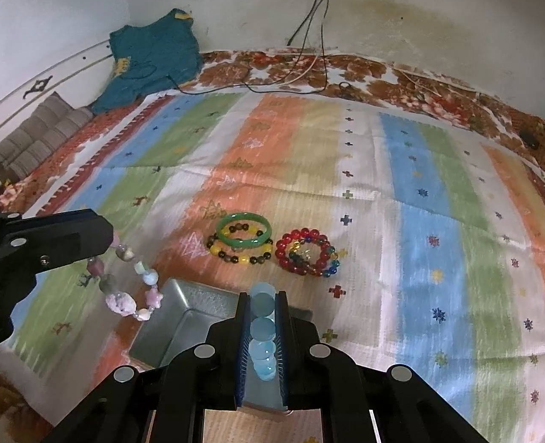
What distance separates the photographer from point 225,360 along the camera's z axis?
72 mm

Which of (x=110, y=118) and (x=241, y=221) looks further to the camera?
(x=110, y=118)

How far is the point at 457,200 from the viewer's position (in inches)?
15.71

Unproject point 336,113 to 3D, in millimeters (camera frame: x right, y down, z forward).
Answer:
(160, -272, 608)

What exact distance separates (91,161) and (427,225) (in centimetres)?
71.2

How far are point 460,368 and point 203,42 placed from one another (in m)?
1.339

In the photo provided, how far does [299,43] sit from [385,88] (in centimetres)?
40.3

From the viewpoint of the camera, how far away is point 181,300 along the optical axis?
0.247 meters

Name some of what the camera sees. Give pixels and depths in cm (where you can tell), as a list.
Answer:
- bed (459, 386): 19.3 cm
- metal tray (182, 318): 25.3 cm
- green bangle (243, 230)
- striped bedspread (416, 182): 43.0 cm

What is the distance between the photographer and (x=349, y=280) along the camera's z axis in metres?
0.298

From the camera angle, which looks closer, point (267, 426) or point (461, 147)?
point (267, 426)

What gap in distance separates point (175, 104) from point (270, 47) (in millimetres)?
518

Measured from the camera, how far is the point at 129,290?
27.8 centimetres

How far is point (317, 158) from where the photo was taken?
46.9 centimetres

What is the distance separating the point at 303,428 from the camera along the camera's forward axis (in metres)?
0.181

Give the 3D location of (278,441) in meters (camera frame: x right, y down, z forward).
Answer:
(0.006, 0.195, 0.172)

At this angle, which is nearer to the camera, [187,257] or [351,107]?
[187,257]

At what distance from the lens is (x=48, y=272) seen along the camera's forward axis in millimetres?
291
